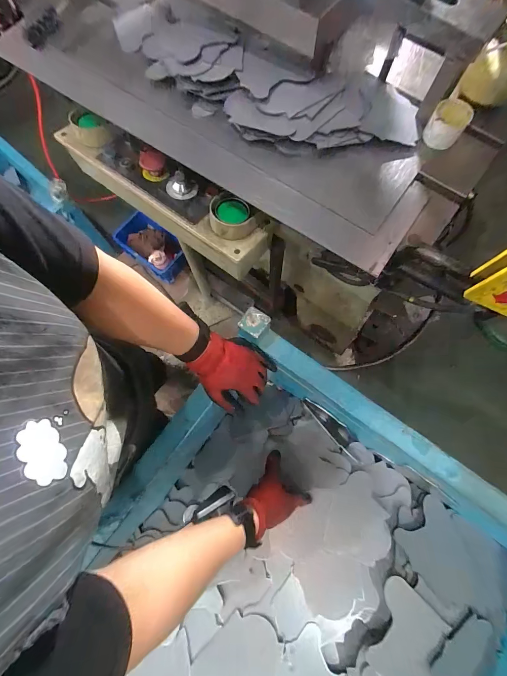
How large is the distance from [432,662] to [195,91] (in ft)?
3.617

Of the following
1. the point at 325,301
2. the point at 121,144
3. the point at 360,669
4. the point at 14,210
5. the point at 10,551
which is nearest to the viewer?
the point at 10,551

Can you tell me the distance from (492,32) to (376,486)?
0.825 meters

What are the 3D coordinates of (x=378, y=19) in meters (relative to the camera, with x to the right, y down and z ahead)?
(0.231, -0.587, 0.530)

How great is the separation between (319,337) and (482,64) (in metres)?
0.919

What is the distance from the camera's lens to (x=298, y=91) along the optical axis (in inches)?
21.70

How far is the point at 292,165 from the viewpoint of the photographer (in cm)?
59.4

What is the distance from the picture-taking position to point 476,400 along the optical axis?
141.5cm

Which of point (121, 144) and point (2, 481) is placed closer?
point (2, 481)

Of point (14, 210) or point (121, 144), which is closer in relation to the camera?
point (14, 210)

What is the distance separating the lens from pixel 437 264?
486mm

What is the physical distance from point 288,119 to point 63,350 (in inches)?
22.10

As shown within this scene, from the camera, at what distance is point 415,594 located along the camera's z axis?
1.609 ft

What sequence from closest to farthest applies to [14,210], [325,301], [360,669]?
1. [14,210]
2. [360,669]
3. [325,301]

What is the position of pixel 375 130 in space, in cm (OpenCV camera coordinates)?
(23.4, -40.0, 55.3)

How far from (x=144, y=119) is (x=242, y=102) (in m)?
0.206

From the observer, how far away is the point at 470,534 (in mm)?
555

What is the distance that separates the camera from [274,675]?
47.3 centimetres

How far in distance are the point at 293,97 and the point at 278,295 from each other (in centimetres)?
85.1

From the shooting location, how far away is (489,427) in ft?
4.469

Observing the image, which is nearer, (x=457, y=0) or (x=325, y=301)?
(x=457, y=0)

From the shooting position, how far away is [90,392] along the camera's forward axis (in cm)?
25.0

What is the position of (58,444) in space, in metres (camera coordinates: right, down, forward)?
(-0.141, 0.077, 0.207)
